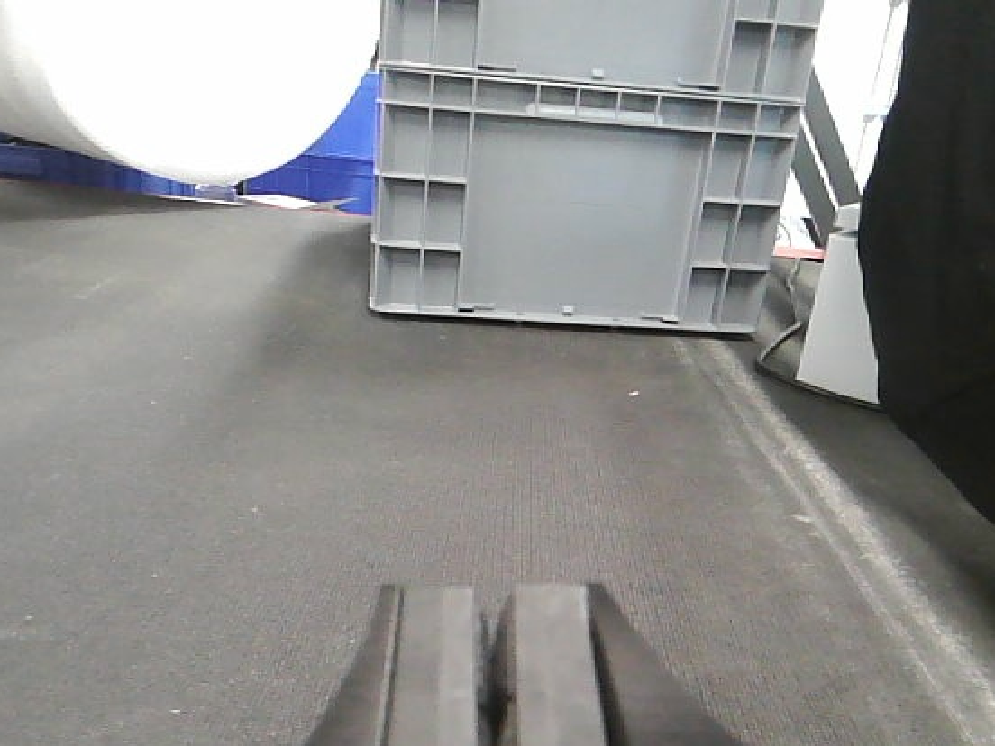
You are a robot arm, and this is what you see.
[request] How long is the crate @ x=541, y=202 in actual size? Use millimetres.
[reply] 400
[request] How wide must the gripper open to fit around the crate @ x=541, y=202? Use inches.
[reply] 9.1
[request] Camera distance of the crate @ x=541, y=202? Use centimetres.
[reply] 89.2
